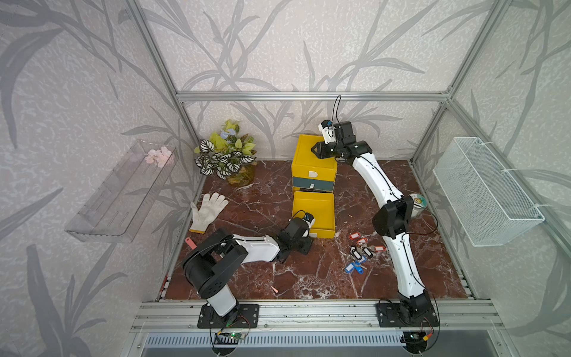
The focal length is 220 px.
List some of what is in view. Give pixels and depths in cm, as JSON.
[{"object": "white work glove", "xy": [212, 205], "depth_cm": 103.4}, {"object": "pink artificial flower", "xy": [160, 156], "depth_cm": 78.3}, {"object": "aluminium front rail", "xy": [454, 316], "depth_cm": 76.4}, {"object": "artificial potted plant", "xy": [229, 154], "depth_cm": 88.1}]
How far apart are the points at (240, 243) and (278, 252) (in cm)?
17.6
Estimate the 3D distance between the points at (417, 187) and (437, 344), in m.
0.658
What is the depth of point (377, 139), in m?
1.182
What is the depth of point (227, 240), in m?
0.518
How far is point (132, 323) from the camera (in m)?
0.738
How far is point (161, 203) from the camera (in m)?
0.895
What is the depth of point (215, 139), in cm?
97.2
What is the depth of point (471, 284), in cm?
86.2
